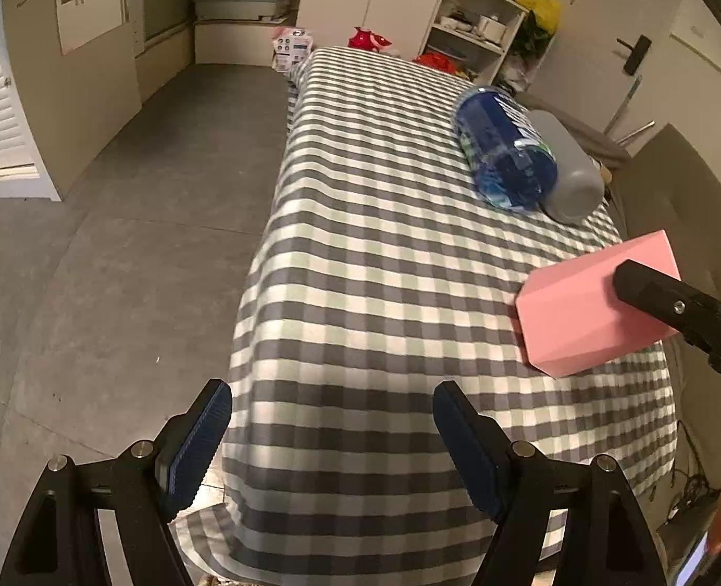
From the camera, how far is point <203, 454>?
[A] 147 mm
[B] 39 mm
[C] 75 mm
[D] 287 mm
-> [C] 75 mm
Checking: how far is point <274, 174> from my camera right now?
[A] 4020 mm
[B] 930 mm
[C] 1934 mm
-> [B] 930 mm
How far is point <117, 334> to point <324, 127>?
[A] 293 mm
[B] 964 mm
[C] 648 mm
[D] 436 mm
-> [C] 648 mm
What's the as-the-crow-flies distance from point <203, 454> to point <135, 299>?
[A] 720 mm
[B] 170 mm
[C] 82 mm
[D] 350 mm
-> [A] 720 mm
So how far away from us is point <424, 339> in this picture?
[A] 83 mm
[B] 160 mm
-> [B] 160 mm
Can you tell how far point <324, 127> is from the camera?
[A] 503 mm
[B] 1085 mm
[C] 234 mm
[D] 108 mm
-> [C] 234 mm
